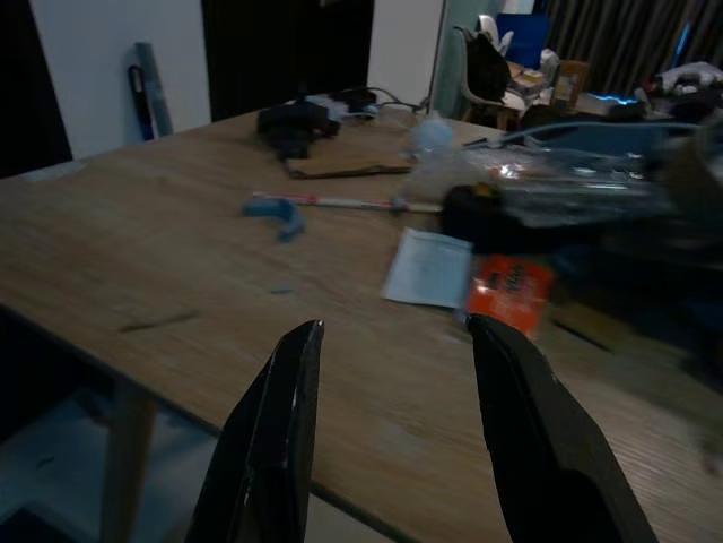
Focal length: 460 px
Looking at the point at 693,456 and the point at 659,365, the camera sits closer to the point at 693,456.
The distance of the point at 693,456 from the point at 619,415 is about 1.3 inches.
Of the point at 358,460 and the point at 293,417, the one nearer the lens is the point at 293,417.
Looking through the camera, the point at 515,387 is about 3.1 inches away.
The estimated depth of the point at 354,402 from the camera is 9.2 inches.
